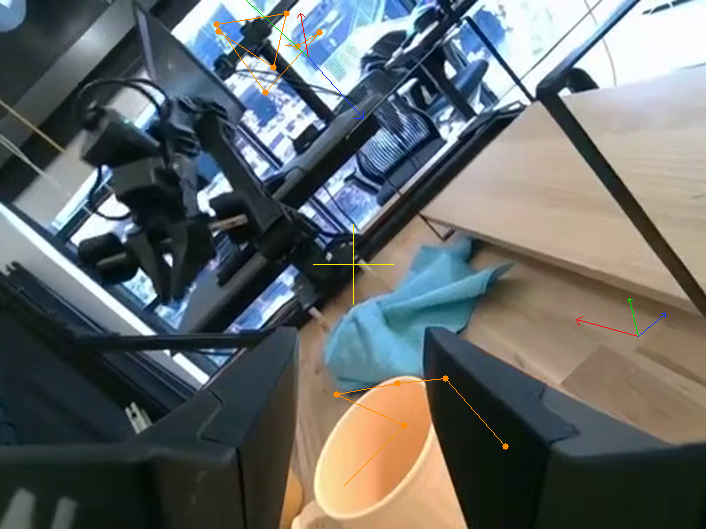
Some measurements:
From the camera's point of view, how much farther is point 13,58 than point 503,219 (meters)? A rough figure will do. 2.5 m.
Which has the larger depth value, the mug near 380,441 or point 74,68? Point 74,68.
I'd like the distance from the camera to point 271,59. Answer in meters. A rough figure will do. 1.4 m.
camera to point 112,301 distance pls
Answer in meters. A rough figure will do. 3.3 m.
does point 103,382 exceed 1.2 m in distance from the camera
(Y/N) N.
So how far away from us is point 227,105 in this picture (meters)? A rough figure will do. 1.1 m.
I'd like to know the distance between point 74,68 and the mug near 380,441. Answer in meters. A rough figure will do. 3.6 m.
